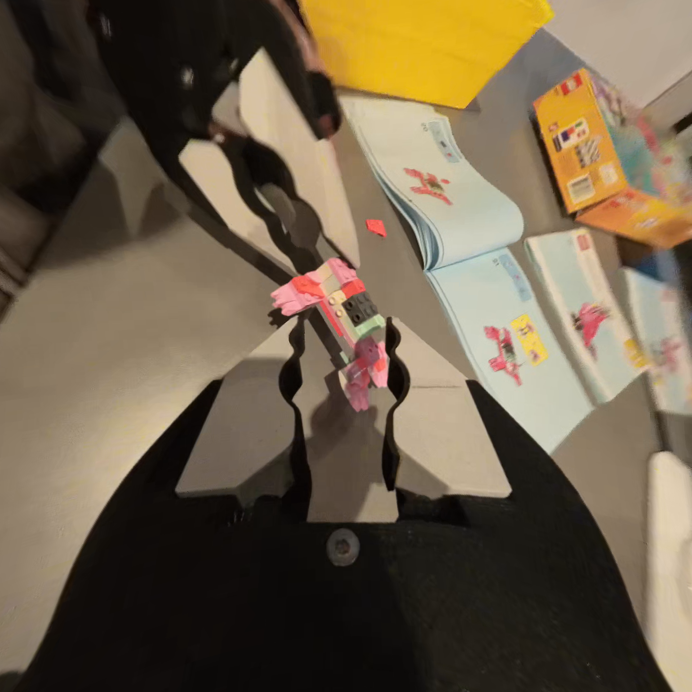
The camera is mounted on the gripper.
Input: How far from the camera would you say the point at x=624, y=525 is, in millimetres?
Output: Somewhere near 278 millimetres.
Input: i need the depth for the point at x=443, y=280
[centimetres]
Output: It's about 26.5 centimetres away.
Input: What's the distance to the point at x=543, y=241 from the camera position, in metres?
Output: I'd say 0.343 metres.
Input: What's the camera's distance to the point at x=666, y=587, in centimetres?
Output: Looks like 27.2 centimetres.
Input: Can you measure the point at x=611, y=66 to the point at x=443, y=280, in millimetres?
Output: Approximately 3471 millimetres.
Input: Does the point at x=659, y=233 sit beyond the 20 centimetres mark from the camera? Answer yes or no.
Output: Yes.
